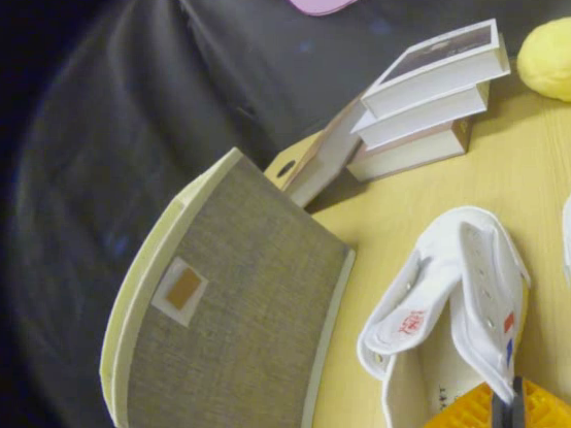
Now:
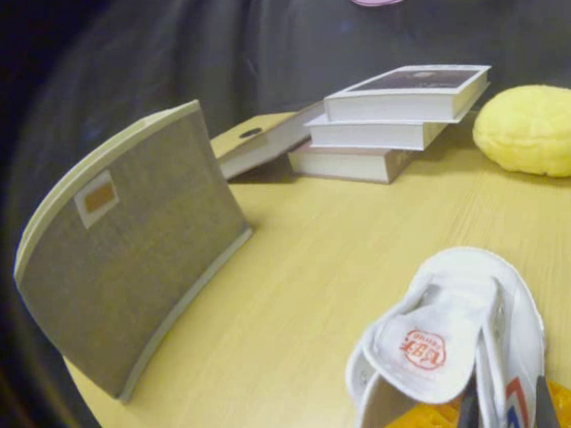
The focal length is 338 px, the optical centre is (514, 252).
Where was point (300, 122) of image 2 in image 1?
[343, 133]
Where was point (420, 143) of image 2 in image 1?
[481, 105]
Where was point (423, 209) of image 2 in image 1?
[516, 162]
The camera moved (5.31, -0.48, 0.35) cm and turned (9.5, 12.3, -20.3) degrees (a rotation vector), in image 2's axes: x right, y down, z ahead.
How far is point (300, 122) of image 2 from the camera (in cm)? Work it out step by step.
Match in image 1: (343, 133)
Lens distortion: too large to triangulate
Estimated depth ≈ 38.2 cm
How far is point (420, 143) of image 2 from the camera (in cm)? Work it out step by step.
Match in image 1: (481, 105)
Lens distortion: too large to triangulate
Estimated depth ≈ 36.7 cm
